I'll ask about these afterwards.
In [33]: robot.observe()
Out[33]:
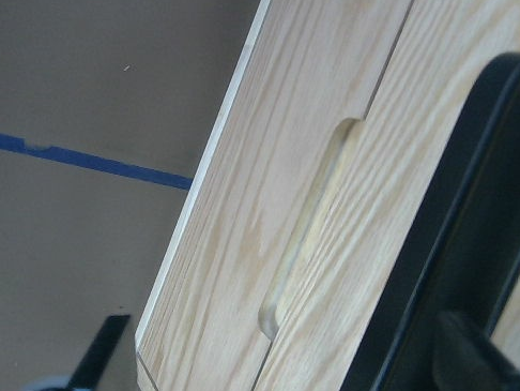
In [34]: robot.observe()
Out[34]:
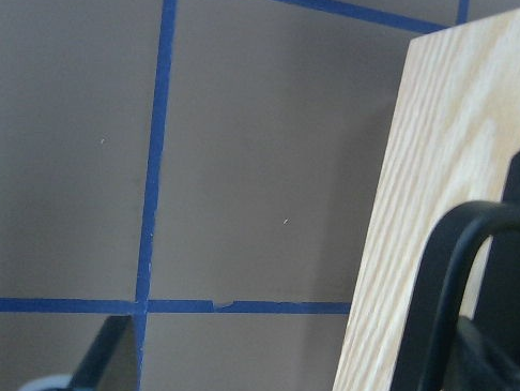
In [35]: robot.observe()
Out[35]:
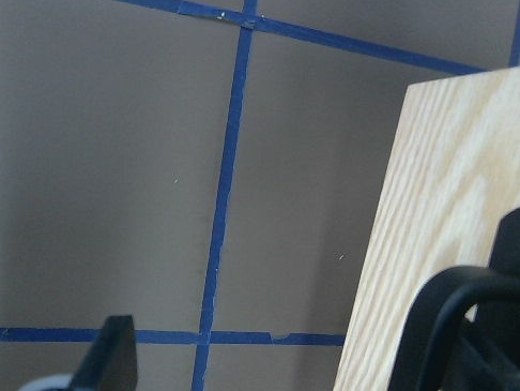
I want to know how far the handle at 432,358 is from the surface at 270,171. 0.259 meters
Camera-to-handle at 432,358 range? 0.130 meters
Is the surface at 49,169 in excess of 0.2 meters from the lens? yes
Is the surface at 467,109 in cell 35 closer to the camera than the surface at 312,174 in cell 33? yes
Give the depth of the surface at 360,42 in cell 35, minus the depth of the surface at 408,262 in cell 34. 0.125 meters
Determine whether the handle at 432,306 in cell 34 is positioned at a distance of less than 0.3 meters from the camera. yes
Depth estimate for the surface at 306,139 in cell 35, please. 0.384 meters
